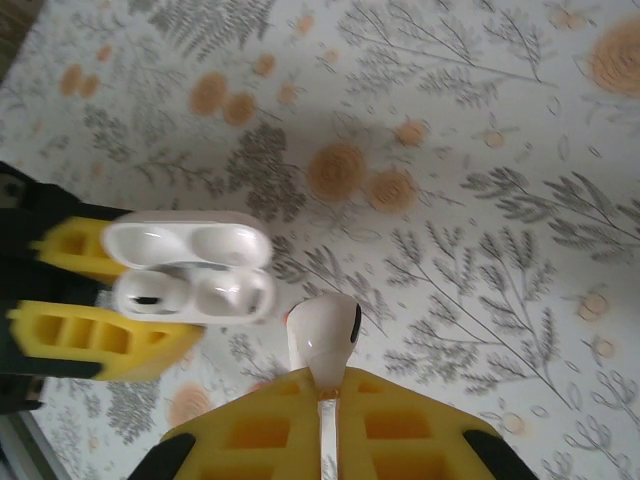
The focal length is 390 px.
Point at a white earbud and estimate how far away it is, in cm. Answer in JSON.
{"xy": [323, 324], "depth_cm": 8.5}
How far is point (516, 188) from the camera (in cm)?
20.9
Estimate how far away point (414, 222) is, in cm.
22.9
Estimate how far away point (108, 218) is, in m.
0.157
